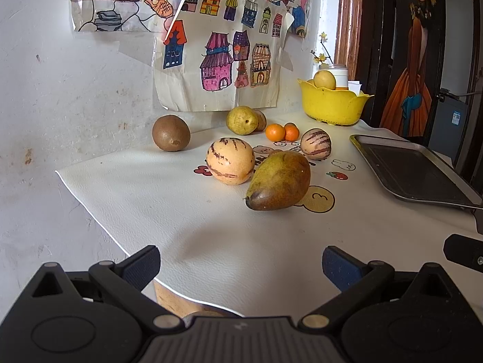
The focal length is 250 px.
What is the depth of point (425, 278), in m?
0.071
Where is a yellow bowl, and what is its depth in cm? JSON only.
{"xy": [327, 105], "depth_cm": 59.7}
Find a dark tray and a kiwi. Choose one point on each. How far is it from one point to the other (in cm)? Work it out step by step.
Dark tray: at (405, 167), depth ~ 39.7 cm
Kiwi: at (171, 133), depth ~ 33.4 cm
Offset in the image plane ~ 40.0 cm
Depth offset = 39.7 - 33.4 = 6.3 cm
Straight-line distance = sqrt(offset in the image plane**2 + depth offset**2) = sqrt(40.0**2 + 6.3**2) = 40.5 cm
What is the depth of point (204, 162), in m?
0.336
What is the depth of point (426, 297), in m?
0.059
